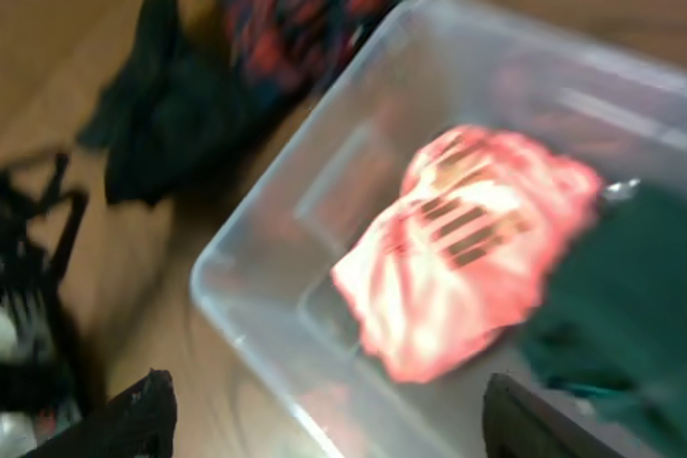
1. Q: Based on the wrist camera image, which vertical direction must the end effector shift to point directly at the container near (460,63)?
up
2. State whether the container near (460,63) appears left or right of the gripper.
right
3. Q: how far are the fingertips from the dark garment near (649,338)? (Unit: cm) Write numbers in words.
twenty-four centimetres
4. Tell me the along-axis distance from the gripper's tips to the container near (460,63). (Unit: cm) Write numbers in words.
twenty-nine centimetres
